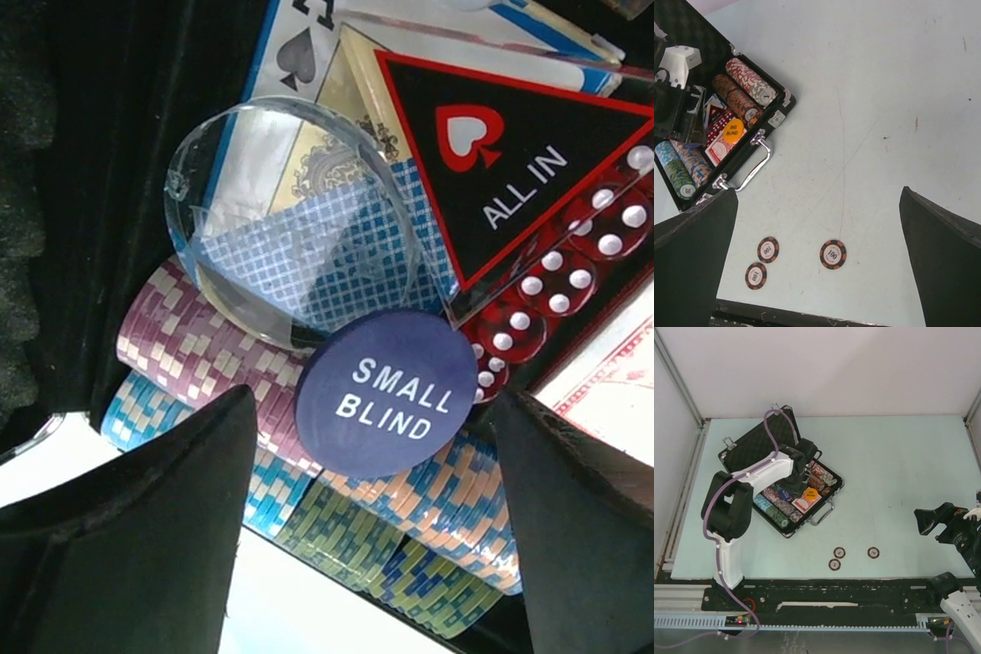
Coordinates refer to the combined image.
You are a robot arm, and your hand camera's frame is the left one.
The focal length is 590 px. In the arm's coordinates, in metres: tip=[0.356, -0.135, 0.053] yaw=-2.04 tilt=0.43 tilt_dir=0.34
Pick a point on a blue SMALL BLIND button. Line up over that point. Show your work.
Blue SMALL BLIND button: at (386, 393)
Spot straight below the gripper: (374, 398)
Offset right in the picture ≈ 0.005 m
Offset up in the picture ≈ 0.007 m
Picture right, in the arm's axes = (cos(yaw), sin(yaw)) = (cos(-2.04), sin(-2.04)) = (-0.452, -0.892)
Picture up, in the arm's axes = (-sin(yaw), cos(yaw)) = (0.892, -0.452)
Move = offset right · picture right + offset up · picture up = 0.005 · (-0.452, -0.892) + 0.007 · (0.892, -0.452) = (0.004, -0.008) m
Target = tip + move = (0.356, -0.135) + (0.004, -0.008) = (0.360, -0.143) m
Distance to move = √(0.004² + (-0.008)²) = 0.009 m
Lined up before the move (within 0.02 m)? 0.009 < 0.02, so yes
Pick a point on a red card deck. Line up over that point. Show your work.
Red card deck: at (644, 409)
Spot straight below the gripper: (374, 398)
Offset right in the picture ≈ 0.066 m
Offset up in the picture ≈ 0.001 m
Picture right, in the arm's axes = (cos(yaw), sin(yaw)) = (cos(-2.04), sin(-2.04)) = (-0.452, -0.892)
Picture up, in the arm's axes = (-sin(yaw), cos(yaw)) = (0.892, -0.452)
Move = offset right · picture right + offset up · picture up = 0.066 · (-0.452, -0.892) + 0.001 · (0.892, -0.452) = (-0.029, -0.059) m
Target = tip + move = (0.356, -0.135) + (-0.029, -0.059) = (0.327, -0.194) m
Distance to move = √((-0.029)² + (-0.059)²) = 0.066 m
Lined up before the move (within 0.02 m)? 0.066 ≥ 0.02, so no
